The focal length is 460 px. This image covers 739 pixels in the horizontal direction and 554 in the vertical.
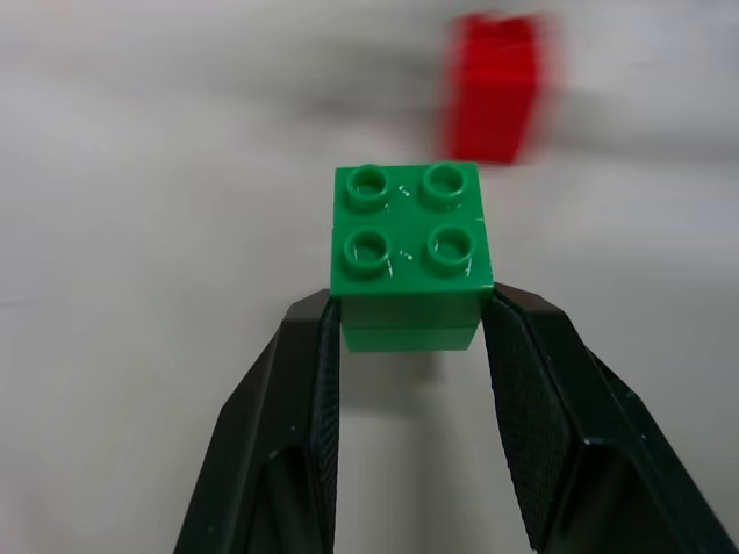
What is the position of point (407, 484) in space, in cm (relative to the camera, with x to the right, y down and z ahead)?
(0.9, 4.7, 10.3)

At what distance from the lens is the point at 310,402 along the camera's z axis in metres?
0.064

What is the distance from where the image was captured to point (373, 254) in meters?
0.095

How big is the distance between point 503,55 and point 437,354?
0.309 ft

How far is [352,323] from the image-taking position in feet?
0.339

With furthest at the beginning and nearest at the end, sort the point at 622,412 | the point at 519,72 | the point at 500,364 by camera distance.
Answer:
the point at 519,72 > the point at 500,364 > the point at 622,412

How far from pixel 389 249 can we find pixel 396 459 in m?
0.050

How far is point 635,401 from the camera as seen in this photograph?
64 mm

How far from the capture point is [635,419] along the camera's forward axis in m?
0.062

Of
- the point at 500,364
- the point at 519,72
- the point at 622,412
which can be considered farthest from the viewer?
the point at 519,72

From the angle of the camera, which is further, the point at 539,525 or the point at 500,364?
the point at 500,364

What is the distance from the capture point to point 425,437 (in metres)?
0.107

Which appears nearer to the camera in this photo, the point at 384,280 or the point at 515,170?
the point at 384,280

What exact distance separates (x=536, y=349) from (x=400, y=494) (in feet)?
0.174

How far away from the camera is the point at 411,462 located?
10.5cm

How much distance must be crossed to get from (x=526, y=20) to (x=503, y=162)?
0.045 meters

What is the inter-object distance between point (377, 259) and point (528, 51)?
0.093 metres

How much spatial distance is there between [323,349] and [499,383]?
0.128 feet

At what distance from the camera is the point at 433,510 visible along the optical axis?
0.100 meters

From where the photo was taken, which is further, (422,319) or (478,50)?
(478,50)

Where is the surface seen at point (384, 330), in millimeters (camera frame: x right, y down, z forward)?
(3, 12, 106)

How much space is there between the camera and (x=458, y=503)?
0.330 ft

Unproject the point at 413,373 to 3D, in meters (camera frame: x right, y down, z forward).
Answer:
(0.011, 0.024, 0.113)
